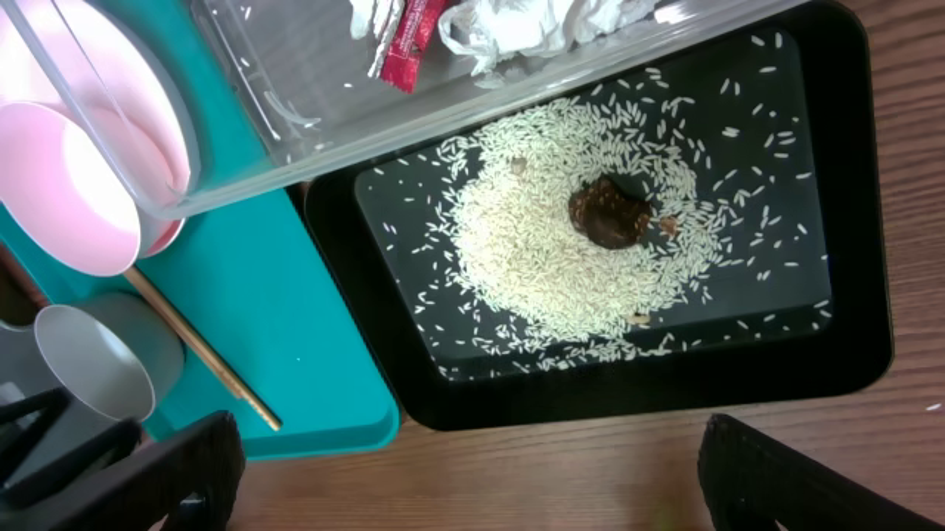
How far off are the gripper fingertips from the black tray located at (821, 363)? No need to be exact.
248 mm.
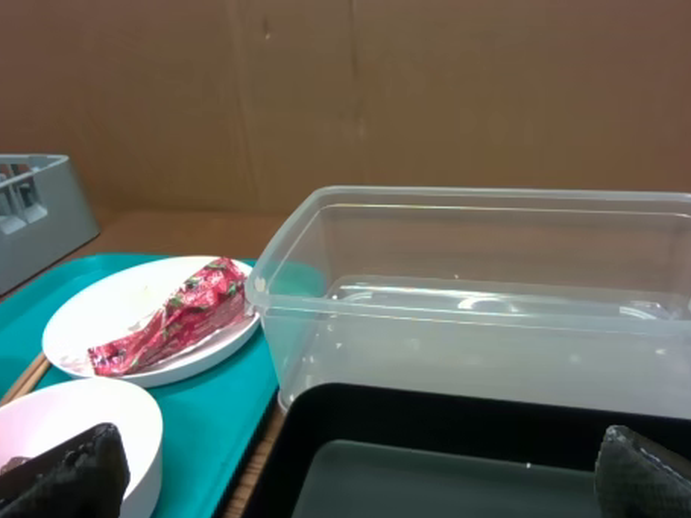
How far off are the gripper fingertips from the wooden chopstick located at (34, 372)? No need to be exact.
395 mm.
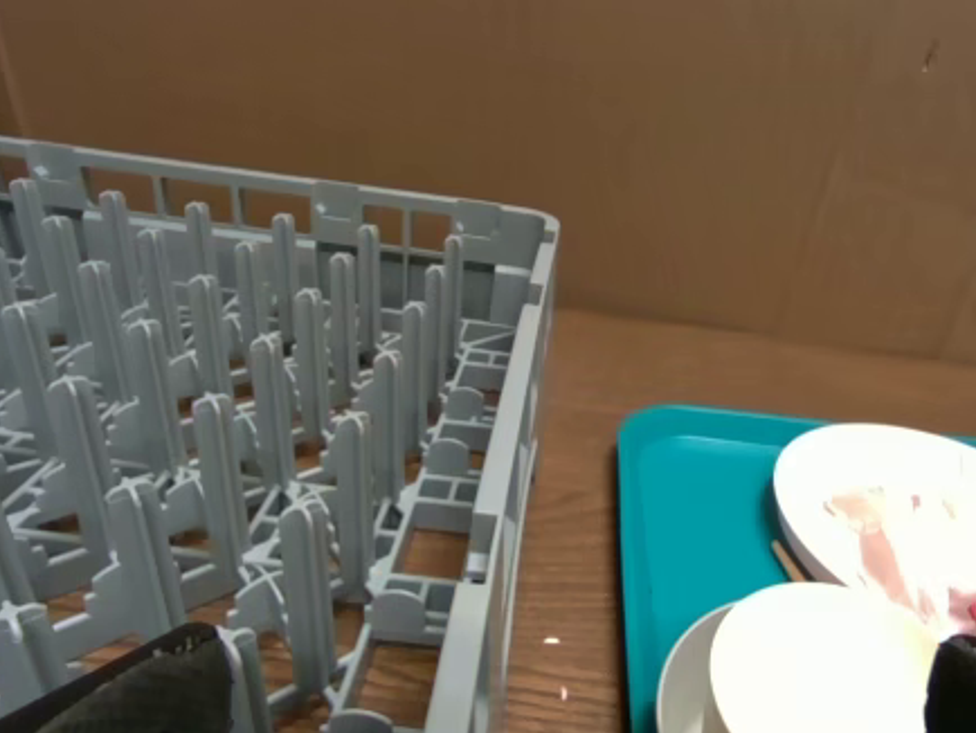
How far off are the gripper fingertips from the bowl located at (846, 457)? No need to be exact.
373 mm.
